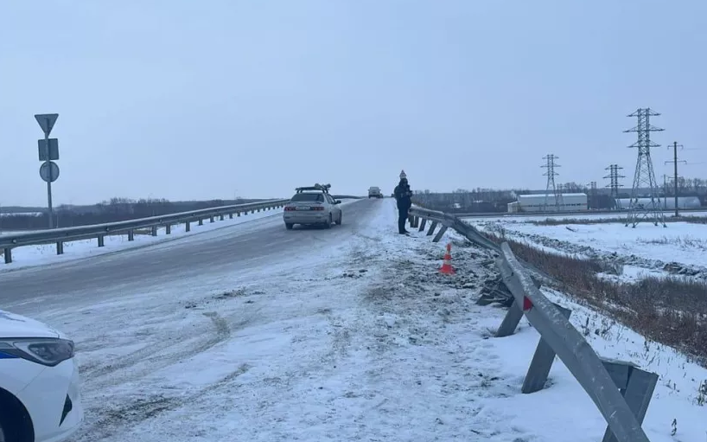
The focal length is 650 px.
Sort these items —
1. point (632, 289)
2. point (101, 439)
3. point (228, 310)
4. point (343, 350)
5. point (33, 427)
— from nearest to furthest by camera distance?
point (33, 427) < point (101, 439) < point (343, 350) < point (228, 310) < point (632, 289)

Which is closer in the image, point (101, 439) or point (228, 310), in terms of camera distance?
point (101, 439)

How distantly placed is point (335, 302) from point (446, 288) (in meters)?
2.33

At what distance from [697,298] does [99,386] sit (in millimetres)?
17212

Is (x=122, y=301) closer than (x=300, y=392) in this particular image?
No

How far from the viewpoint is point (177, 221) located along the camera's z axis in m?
28.6

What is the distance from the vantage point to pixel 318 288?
40.6 ft

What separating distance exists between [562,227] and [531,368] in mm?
47722

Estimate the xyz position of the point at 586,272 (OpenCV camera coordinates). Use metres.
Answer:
(7.60, 1.69, 21.37)

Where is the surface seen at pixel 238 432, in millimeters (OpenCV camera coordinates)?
(-930, 1714, 5298)

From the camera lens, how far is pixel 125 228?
23.5m

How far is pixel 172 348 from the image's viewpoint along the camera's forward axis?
26.5 feet

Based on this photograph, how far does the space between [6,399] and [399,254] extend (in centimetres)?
1340

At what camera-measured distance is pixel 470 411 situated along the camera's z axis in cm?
577

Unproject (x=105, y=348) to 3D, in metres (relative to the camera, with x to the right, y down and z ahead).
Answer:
(-3.10, 1.58, 8.12)

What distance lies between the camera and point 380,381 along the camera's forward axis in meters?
6.61

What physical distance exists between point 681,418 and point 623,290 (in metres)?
14.0

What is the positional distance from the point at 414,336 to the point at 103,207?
76804 mm

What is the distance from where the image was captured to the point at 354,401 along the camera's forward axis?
6017 mm

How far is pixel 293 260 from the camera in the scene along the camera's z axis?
56.3ft

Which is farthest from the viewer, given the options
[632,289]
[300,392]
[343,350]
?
[632,289]

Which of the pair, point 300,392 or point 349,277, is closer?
point 300,392

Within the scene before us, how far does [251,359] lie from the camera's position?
7.51m
